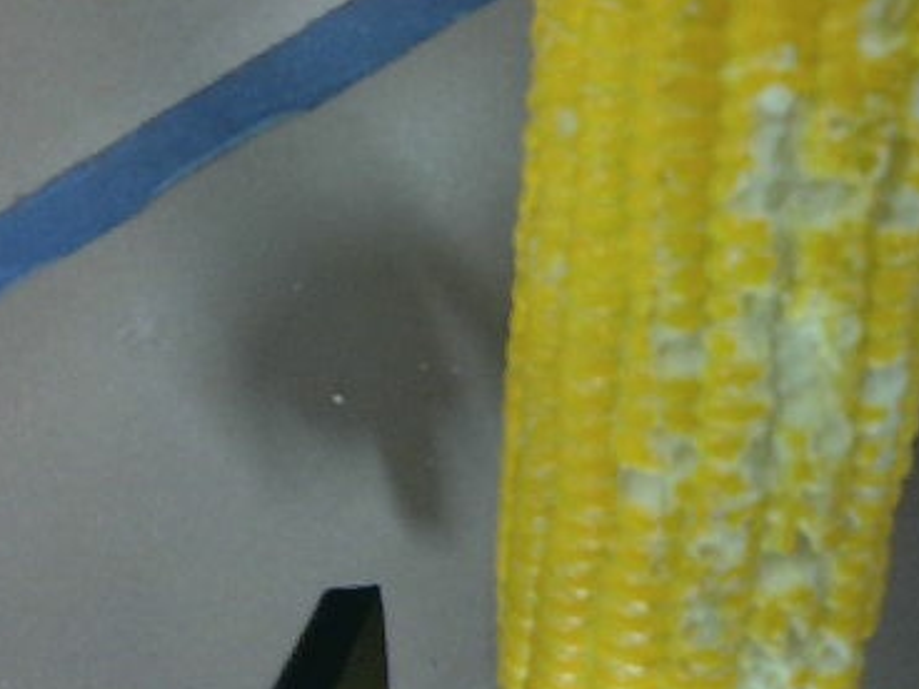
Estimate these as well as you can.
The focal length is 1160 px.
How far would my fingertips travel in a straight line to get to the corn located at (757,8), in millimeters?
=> roughly 89 millimetres
